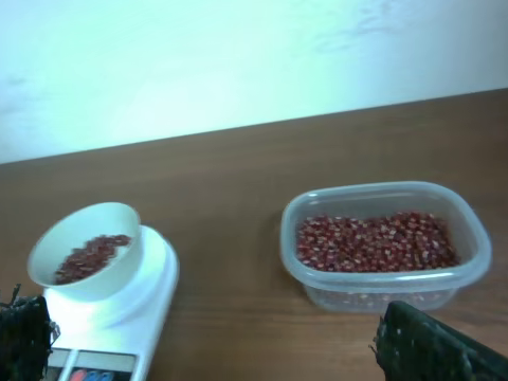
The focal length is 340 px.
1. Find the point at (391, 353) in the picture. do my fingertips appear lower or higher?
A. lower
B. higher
B. higher
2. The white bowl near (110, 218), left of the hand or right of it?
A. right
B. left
B. left
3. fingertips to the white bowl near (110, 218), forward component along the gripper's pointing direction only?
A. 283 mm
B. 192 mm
A. 283 mm
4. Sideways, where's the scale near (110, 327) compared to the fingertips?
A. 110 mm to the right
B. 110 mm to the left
B. 110 mm to the left
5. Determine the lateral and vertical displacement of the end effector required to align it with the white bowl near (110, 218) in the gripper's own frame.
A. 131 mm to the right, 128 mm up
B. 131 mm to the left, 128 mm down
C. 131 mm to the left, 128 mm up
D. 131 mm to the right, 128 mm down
B. 131 mm to the left, 128 mm down
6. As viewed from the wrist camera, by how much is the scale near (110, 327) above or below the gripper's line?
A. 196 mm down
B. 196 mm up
A. 196 mm down
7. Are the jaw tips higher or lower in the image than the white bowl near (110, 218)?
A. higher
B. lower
B. lower
